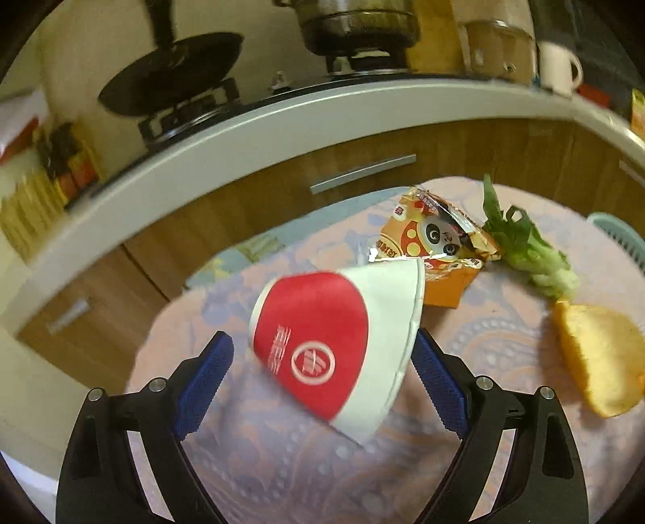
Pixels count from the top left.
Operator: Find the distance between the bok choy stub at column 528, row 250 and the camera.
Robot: 12.4cm
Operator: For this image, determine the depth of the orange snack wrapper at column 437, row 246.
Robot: 16.1cm
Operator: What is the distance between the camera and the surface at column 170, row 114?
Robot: 34.5cm
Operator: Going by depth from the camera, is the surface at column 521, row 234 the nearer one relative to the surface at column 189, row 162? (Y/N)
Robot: Y
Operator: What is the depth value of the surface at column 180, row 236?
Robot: 24.0cm
